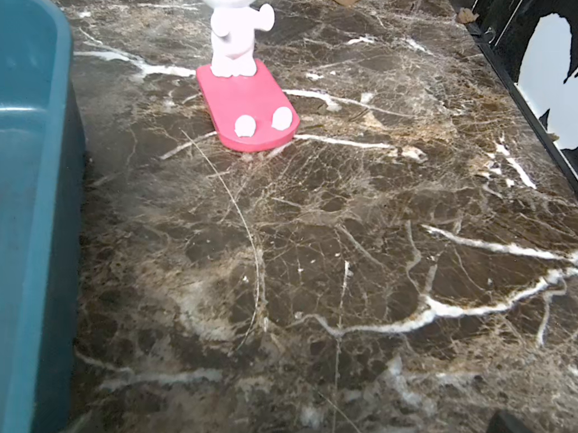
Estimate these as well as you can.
[INFO] depth reading for point <339, 171>: 0.229 metres.
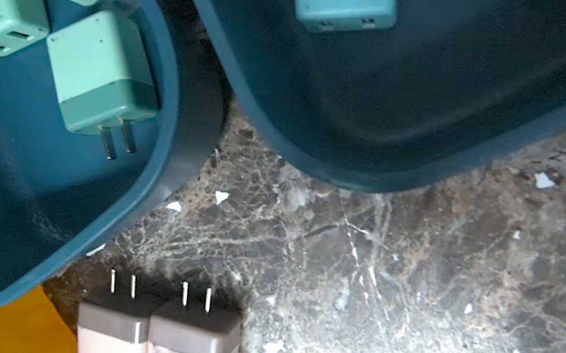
[INFO] depth reading for point <97, 89>: 0.196 metres.
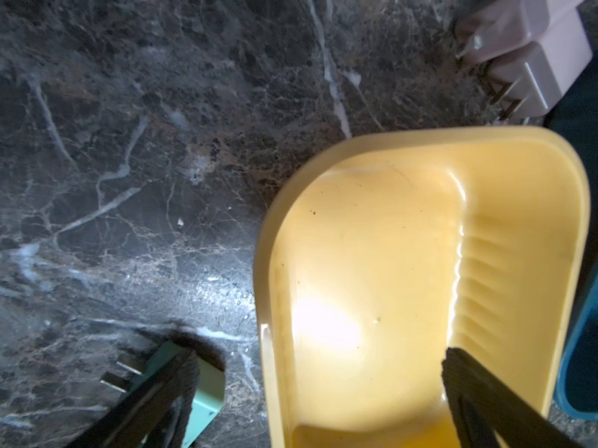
[INFO] depth reading for point <484, 397>: 0.070 metres.
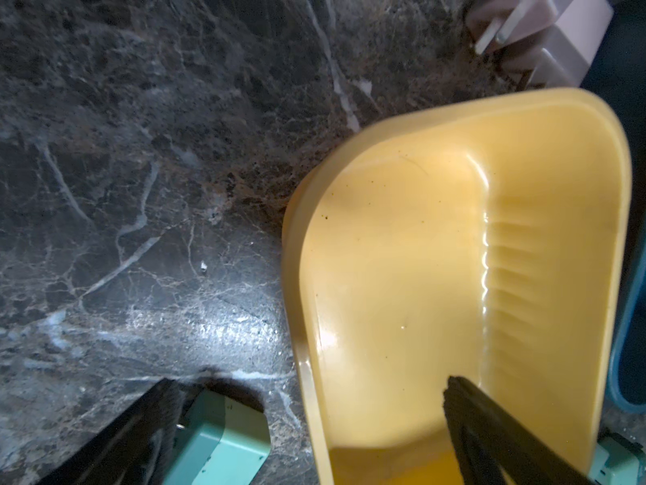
[INFO] depth reading for point <464, 313>: 0.204 metres.
